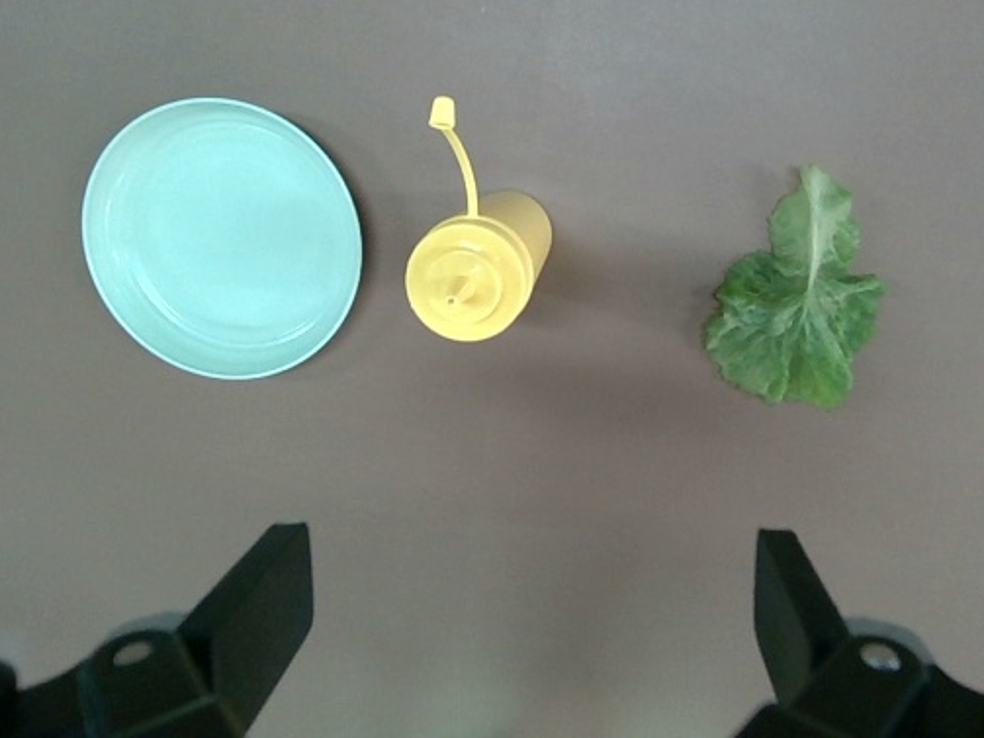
Prompt: fingertips to the green lettuce leaf, forward component along the gripper's axis only, in cm? Return JSON.
Response: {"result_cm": 37.0}

Prompt: Identify whether the green lettuce leaf is left or right of the gripper in the image. Return JSON.
Response: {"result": "right"}

